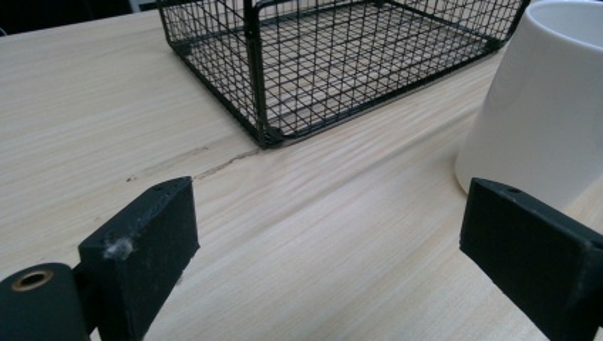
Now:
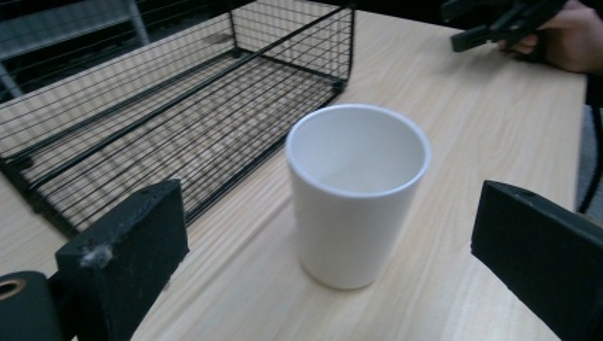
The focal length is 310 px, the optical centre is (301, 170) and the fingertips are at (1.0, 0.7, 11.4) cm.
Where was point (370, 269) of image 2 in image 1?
[559, 193]
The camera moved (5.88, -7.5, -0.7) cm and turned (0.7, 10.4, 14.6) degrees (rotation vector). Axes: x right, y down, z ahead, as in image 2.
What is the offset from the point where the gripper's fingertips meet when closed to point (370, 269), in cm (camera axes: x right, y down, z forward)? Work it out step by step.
Same point in image 1: (559, 193)
Lens distortion: small
Without the rotation = (559, 193) rotated by (-0.7, -10.4, -14.6) degrees = (474, 142)
Disparity in y = 142 − 269 = -127 px
Pixels from centre = 142 − 170 = -28 px
Depth = (focal length × move down − pixels from centre × move ahead) ÷ disparity = (310 × (-7.5) − (-28) × (-0.7)) ÷ (-127) = (-2325 − 19.6) ÷ (-127) = -2344.6 ÷ (-127) = 18.5 cm
Right of the camera = (x − centre x) × depth ÷ focal length = (370 − 301) × 18.5 ÷ 310 = 4.1 cm
Down from the camera = (y − centre y) × depth ÷ focal length = (269 − 170) × 18.5 ÷ 310 = 5.9 cm
Offset = (right, down, depth) − fingertips = (4.1, 5.9, 18.5) − (1.0, 0.7, 11.4) = (3.1, 5.2, 7.1) cm
Is that point where the fingertips would close? no
